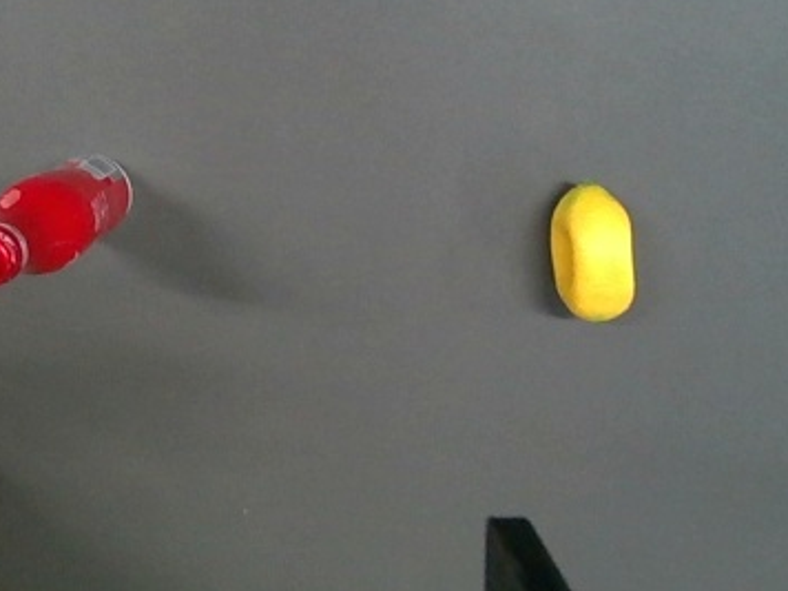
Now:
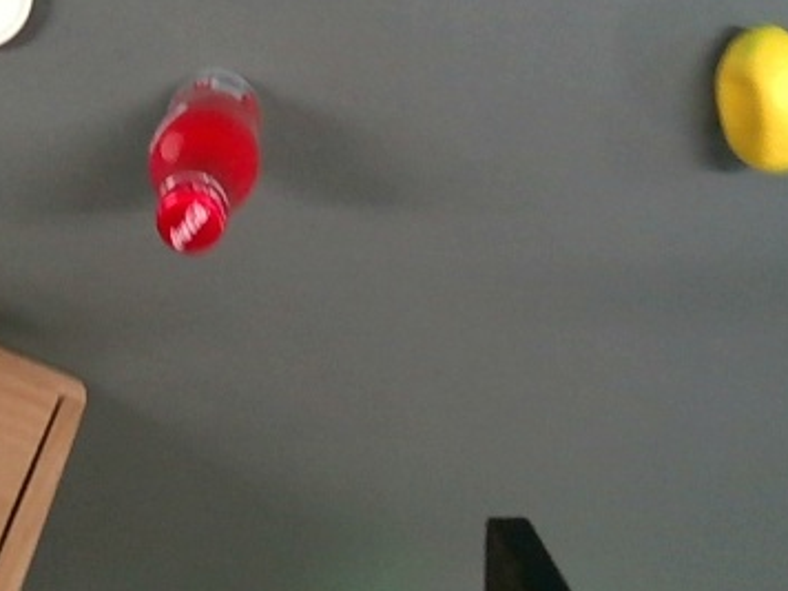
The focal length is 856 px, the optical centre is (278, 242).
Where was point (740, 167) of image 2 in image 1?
[564, 312]
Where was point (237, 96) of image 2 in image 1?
[99, 176]
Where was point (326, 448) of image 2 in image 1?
[163, 530]
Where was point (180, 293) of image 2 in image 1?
[42, 354]
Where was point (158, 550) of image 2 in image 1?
out of view
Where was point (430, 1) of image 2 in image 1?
[293, 122]
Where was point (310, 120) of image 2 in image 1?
[177, 212]
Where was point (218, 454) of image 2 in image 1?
[59, 519]
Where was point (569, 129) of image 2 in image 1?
[413, 255]
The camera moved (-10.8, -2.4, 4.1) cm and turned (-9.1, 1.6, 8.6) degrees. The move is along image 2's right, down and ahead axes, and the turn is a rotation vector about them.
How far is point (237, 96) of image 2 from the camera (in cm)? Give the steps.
Same point in image 1: (99, 176)
Lens distortion: small
Corrected for the turn = (99, 176) rotated by (9.1, -1.6, -8.6) degrees = (51, 67)
Shift in x = 51 - 237 = -186 px
Pixels from centre = 51 - 278 = -227 px
Depth = (focal length × move right - pixels from centre × move ahead) / shift = (856 × (-10.8) - (-227) × 4.1) / (-186) = (-9244.8 - (-930.7)) / (-186) = -8314.1 / (-186) = 44.7 cm
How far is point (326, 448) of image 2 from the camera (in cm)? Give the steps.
Same point in image 1: (163, 530)
Lens distortion: small
Corrected for the turn = (163, 530) rotated by (9.1, -1.6, -8.6) degrees = (177, 401)
Shift in x = 177 - 326 = -149 px
Pixels from centre = 177 - 278 = -101 px
Depth = (focal length × move right - pixels from centre × move ahead) / shift = (856 × (-10.8) - (-101) × 4.1) / (-149) = (-9244.8 - (-414.1)) / (-149) = -8830.7 / (-149) = 59.3 cm
